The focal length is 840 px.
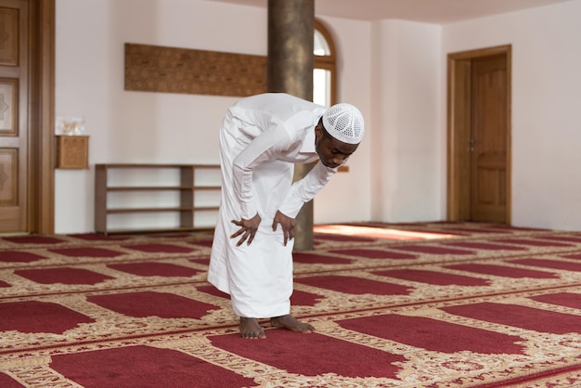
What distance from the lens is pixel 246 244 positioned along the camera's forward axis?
352 cm

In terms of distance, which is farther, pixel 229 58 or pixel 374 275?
pixel 229 58

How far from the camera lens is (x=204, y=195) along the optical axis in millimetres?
9805

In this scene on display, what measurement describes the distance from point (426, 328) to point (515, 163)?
23.7 feet

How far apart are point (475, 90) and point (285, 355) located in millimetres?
8891

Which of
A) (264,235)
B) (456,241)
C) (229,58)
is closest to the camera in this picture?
(264,235)

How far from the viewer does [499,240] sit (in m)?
8.38

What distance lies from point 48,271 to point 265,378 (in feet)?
10.8

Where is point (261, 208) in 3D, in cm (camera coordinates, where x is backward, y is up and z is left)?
(-359, -6, 12)

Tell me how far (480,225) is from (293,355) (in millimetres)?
7957

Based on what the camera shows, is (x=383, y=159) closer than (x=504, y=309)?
No

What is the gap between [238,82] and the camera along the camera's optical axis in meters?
10.0

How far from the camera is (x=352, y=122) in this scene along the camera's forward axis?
10.4 feet

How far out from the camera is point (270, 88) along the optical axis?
6957 mm

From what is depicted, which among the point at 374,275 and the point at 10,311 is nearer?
the point at 10,311

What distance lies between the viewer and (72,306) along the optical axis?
4.31 m

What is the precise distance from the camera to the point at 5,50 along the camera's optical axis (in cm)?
881

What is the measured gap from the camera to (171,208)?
9.35 metres

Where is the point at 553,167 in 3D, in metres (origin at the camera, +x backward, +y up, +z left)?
(-10.07, 0.32, -3.14)

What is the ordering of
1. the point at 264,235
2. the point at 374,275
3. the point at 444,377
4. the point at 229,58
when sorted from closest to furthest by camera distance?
1. the point at 444,377
2. the point at 264,235
3. the point at 374,275
4. the point at 229,58

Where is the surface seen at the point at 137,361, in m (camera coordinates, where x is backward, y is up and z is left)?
(-3.08, -0.61, 0.56)

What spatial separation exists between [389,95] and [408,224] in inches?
68.2

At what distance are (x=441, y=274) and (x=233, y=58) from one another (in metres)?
5.01
